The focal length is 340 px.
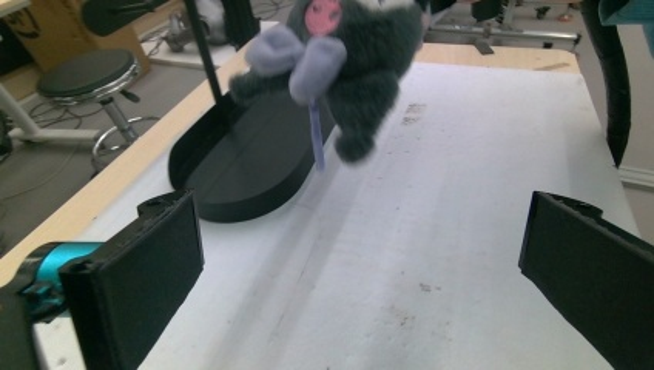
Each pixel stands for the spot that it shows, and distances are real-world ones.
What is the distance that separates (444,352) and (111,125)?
1.96 m

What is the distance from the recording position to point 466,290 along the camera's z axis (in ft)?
0.85

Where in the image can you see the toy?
(347, 53)

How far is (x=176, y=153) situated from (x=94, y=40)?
6.002ft

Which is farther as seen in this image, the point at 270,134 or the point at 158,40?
the point at 158,40

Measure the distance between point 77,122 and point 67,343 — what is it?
1.95 metres

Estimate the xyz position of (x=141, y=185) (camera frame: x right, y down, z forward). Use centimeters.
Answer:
(-21.4, 0.1, 38.3)

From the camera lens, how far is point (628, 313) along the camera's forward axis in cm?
6.1

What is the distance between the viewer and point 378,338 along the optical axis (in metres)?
0.24

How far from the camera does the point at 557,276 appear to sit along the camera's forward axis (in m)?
0.08

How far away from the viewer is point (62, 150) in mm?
1614

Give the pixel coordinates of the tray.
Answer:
(246,165)

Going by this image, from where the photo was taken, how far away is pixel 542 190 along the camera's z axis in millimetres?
323

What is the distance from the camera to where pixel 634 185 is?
1106mm

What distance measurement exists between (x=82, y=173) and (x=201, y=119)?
4.653 feet

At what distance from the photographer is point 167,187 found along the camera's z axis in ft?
1.23

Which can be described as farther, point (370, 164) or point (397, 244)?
point (370, 164)

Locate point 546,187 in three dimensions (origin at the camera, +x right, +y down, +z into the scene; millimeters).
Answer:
(214, 2, 324)
